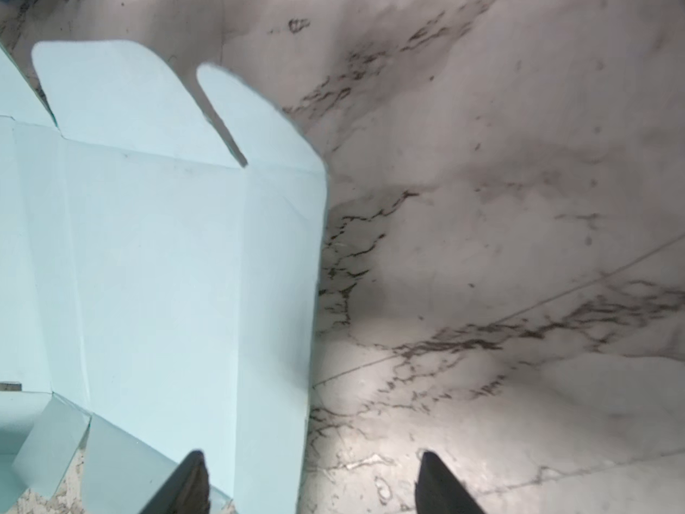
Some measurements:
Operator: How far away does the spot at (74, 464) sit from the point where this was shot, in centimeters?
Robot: 20.7
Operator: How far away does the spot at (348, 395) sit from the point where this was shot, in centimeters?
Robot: 14.0
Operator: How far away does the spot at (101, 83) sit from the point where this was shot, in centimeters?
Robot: 12.4
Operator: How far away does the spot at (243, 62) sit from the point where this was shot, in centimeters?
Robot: 14.7
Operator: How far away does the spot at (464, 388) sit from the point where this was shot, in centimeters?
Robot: 12.4
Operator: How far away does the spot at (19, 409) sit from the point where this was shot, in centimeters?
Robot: 19.8
